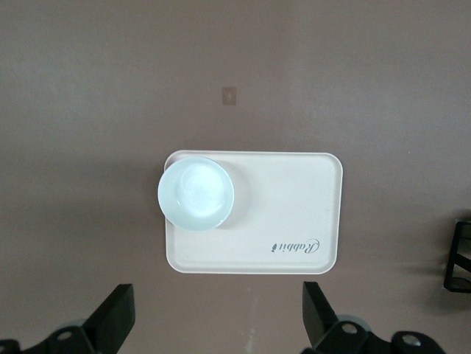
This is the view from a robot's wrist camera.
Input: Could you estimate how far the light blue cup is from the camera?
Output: 48.3 cm
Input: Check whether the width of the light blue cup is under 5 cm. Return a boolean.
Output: false
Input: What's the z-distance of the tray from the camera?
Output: 51.0 cm
